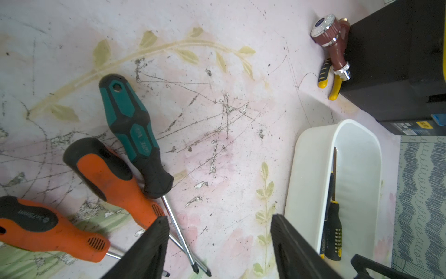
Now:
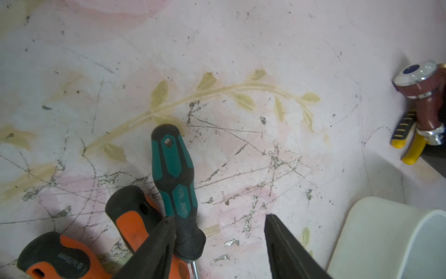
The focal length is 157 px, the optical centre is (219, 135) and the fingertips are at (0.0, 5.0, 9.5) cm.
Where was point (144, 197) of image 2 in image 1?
[104, 147]
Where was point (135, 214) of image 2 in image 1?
[96, 157]
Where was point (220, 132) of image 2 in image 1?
[171, 85]
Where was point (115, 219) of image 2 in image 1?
[75, 163]
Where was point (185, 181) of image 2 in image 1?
[141, 122]
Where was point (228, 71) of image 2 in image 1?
[167, 29]
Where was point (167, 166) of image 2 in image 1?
[120, 108]
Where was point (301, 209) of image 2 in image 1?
[257, 147]
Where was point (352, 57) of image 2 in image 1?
[275, 15]
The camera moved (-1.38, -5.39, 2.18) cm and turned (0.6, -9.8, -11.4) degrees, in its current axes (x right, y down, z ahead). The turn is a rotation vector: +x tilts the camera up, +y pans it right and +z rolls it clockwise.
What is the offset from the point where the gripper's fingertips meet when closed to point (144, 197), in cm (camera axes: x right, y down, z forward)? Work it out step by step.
Match in image 1: (104, 147)
Lens distortion: small
Without the rotation = (104, 147) rotated by (-0.6, 9.8, 11.4) degrees = (141, 129)
Disparity in y = 129 - 197 = -68 px
Pixels from centre = 129 - 135 = -6 px
Depth = (focal length * move down - pixels from centre * move ahead) / disparity = (157 * (-5.39) - (-6) * 2.18) / (-68) = (-846.23 - (-13.08)) / (-68) = -833.15 / (-68) = 12.3 cm
Right of the camera ~ -5.9 cm
Down from the camera ~ 4.5 cm
From the fingertips = (right, down, depth) - fingertips = (-5.9, 4.5, 12.3) - (0.0, 5.0, 9.5) = (-5.9, -0.5, 2.8) cm
Would the fingertips close on that exact spot? no
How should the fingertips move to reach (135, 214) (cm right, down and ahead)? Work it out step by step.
Match in image 1: (96, 157)
Lens distortion: small
Without the rotation = (96, 157) rotated by (-0.6, 9.8, 11.4) degrees = (133, 137)
Disparity in y = 137 - 214 = -77 px
Pixels from centre = 137 - 135 = 2 px
Depth = (focal length * move down - pixels from centre * move ahead) / disparity = (157 * (-5.39) - 2 * 2.18) / (-77) = (-846.23 - 4.36) / (-77) = -850.59 / (-77) = 11.0 cm
Right of the camera ~ -5.9 cm
Down from the camera ~ 5.2 cm
From the fingertips = (right, down, depth) - fingertips = (-5.9, 5.2, 11.0) - (0.0, 5.0, 9.5) = (-5.9, 0.2, 1.5) cm
Would the fingertips close on that exact spot? no
